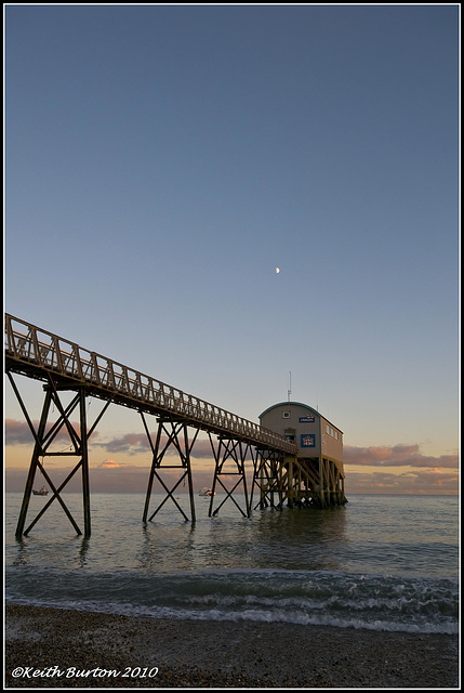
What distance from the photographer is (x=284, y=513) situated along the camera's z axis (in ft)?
145

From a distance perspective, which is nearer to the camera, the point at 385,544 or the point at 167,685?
the point at 167,685

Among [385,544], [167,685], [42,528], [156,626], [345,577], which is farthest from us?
[42,528]

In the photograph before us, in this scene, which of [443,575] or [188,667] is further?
[443,575]

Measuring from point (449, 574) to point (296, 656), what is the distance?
10947mm

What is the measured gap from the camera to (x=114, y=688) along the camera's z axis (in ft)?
23.8

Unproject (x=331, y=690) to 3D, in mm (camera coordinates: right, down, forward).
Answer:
(1509, 5207, 7398)

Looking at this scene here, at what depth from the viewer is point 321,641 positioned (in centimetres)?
979

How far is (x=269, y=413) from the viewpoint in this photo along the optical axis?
5094cm

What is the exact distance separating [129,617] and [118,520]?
32223 millimetres

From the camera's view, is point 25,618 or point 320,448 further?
point 320,448

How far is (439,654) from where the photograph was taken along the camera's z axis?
9289 mm

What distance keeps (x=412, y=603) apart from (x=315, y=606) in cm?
261

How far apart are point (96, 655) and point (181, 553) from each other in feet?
38.2

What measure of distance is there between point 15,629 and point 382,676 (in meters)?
7.13

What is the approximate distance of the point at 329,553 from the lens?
20984mm

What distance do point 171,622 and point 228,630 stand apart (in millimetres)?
1363

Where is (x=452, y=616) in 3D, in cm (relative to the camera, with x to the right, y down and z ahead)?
(544, 665, 1203)

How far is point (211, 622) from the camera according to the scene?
36.2 ft

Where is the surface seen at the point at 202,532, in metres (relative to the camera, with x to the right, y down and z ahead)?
(-1.70, 10.83, 28.48)

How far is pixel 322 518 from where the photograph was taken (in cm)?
4056

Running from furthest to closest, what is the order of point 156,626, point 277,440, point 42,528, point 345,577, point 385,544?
point 277,440, point 42,528, point 385,544, point 345,577, point 156,626

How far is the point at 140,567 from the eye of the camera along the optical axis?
16781 mm
